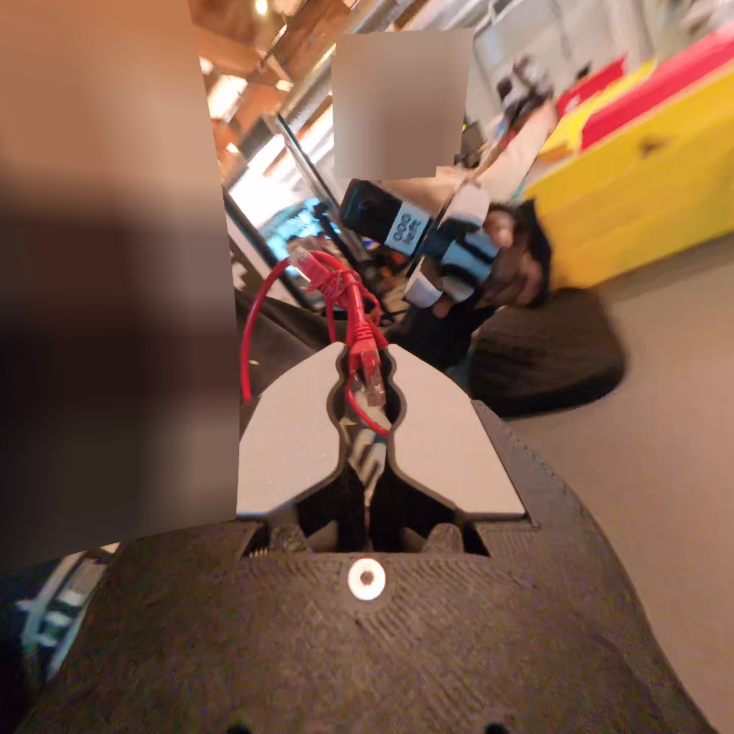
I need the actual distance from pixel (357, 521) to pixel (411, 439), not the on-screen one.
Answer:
around 19.8 cm
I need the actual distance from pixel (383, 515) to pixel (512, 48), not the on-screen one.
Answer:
around 709.0 cm
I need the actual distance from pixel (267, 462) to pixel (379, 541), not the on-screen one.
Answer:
around 19.9 cm
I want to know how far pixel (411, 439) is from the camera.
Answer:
around 8.1 cm
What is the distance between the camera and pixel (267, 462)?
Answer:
around 7.4 cm
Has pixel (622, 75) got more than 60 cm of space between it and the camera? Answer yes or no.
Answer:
yes
